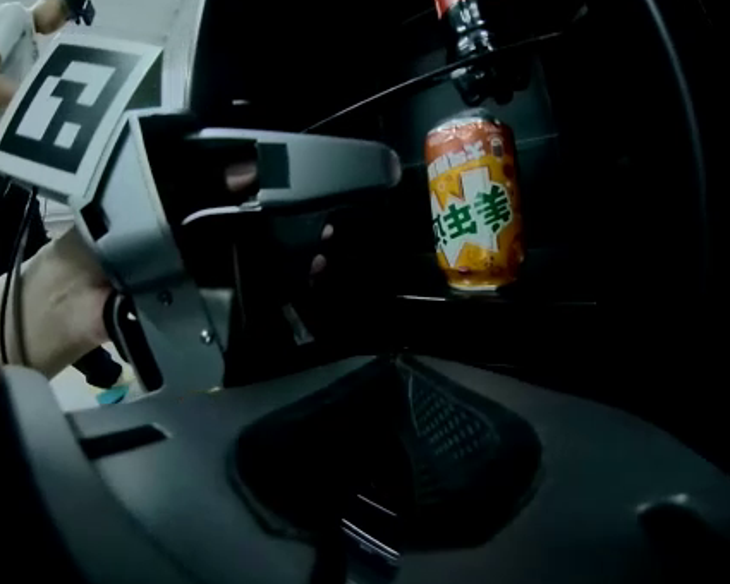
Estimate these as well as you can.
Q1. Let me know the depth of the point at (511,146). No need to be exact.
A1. roughly 0.14 m

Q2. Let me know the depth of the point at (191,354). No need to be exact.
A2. roughly 0.10 m

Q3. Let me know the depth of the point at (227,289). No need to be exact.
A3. roughly 0.11 m

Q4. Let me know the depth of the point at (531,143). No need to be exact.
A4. roughly 0.26 m

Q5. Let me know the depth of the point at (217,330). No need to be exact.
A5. roughly 0.11 m

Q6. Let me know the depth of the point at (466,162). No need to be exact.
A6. roughly 0.14 m

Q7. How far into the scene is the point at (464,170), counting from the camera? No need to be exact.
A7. roughly 0.14 m

